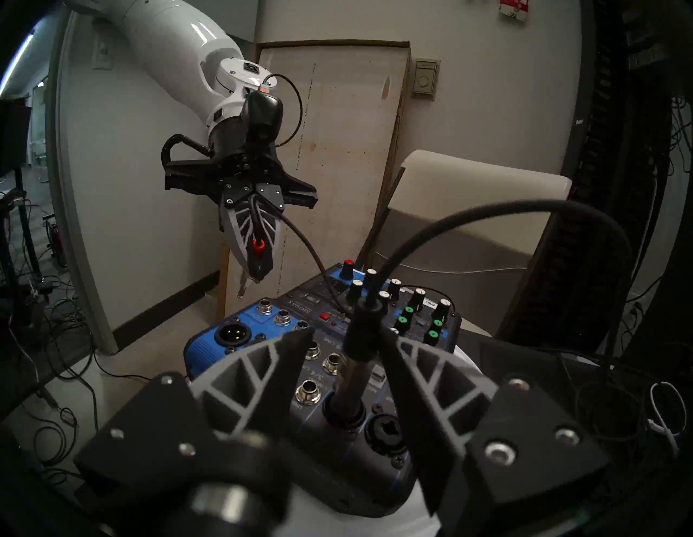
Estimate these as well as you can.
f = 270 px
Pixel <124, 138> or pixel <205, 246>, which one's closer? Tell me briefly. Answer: Pixel <124, 138> is closest.
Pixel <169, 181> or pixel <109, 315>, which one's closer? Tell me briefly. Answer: Pixel <169, 181> is closest.
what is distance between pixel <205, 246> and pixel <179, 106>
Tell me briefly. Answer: Best guess: 67.0 cm.
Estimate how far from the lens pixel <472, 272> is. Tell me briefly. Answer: Roughly 104.9 cm from the viewpoint.
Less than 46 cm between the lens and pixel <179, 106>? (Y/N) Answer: N
